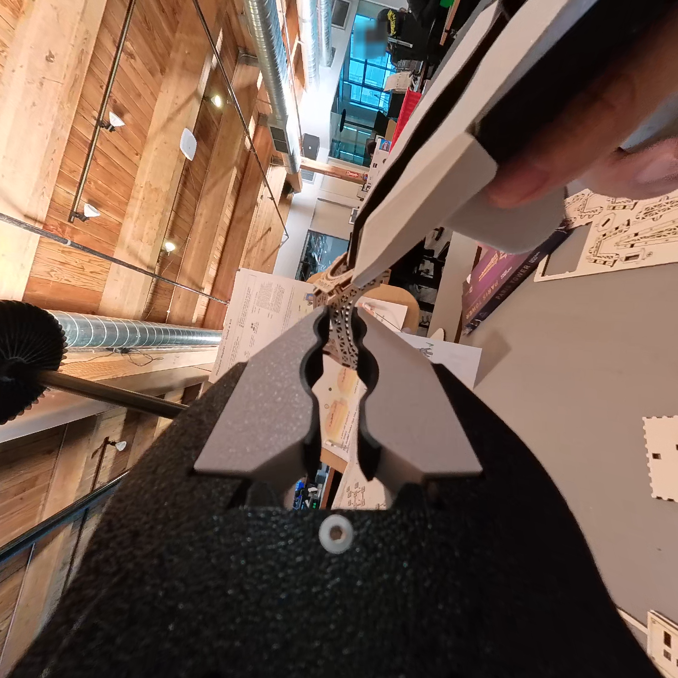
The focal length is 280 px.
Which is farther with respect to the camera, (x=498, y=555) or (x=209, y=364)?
(x=209, y=364)

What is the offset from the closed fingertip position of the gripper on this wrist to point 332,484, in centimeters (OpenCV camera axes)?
(-3.9, 94.0, 165.5)

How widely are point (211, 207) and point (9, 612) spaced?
5.25 m

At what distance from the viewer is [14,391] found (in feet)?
2.95

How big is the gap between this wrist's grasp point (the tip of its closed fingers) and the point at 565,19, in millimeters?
117

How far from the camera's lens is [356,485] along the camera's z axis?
0.46 m

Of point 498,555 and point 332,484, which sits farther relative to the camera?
point 332,484

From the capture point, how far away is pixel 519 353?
319mm

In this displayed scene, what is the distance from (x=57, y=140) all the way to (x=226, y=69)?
10.861 ft

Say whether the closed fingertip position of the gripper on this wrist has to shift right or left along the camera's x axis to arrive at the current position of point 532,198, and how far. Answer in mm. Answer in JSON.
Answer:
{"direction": "right", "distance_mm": 59}

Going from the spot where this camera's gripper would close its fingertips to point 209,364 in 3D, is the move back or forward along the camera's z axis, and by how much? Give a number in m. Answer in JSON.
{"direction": "forward", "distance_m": 4.599}

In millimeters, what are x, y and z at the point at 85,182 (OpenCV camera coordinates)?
(-2296, -1421, 2582)

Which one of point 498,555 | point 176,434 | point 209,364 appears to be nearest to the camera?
point 498,555

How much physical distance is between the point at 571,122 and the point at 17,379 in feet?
4.30

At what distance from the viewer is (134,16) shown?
2624 mm

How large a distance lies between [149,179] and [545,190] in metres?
4.07

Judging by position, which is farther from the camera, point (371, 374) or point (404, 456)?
point (371, 374)

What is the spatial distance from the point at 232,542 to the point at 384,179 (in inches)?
4.99

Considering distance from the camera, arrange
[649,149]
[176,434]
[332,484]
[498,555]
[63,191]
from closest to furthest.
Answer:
[498,555] < [176,434] < [649,149] < [332,484] < [63,191]

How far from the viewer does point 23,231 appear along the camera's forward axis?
1880 millimetres

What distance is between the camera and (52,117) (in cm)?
186.6

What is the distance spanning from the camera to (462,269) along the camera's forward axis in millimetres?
548

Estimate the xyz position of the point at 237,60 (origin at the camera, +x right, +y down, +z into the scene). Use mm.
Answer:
(-1543, -4212, 4308)

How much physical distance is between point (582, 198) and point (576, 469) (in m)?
0.25

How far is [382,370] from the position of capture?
93mm

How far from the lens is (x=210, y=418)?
76mm

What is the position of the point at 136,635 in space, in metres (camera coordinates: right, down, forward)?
(-0.028, 0.041, 0.039)
